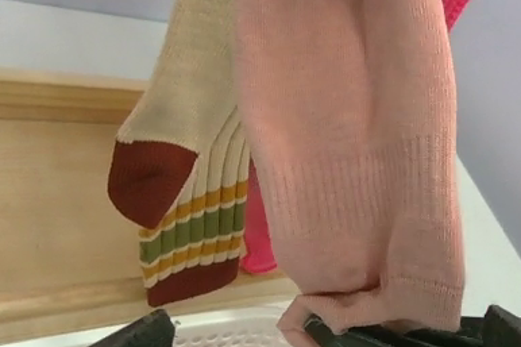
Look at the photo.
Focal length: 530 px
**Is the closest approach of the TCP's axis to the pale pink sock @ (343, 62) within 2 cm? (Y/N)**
N

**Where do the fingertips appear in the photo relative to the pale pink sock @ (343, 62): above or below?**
below

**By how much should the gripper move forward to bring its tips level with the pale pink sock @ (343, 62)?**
5.8 cm

